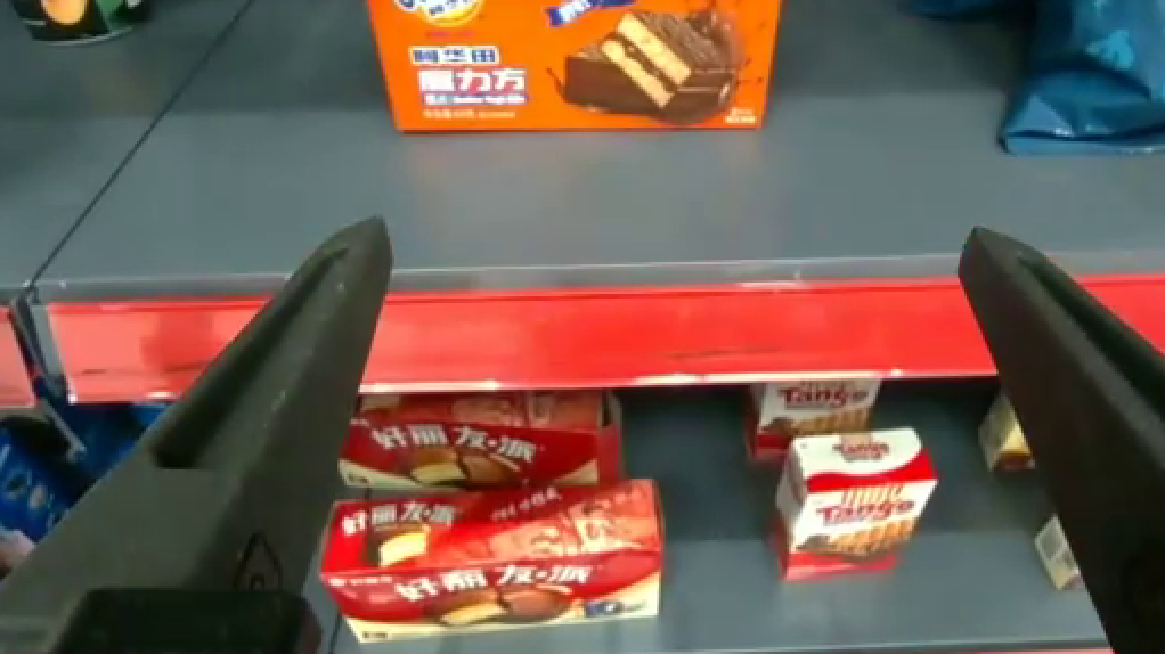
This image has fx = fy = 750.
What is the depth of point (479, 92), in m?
0.37
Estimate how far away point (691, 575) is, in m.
0.65
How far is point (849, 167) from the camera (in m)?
0.36
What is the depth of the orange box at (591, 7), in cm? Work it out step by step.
Actual size ~ 18.8 cm
Endpoints: (370, 7), (778, 7)
Size in pixels = 778 - 370 = 408 px
Distance from the camera = focal length * actual size / size in pixels = 750 * 18.8 / 408 = 34.6 cm
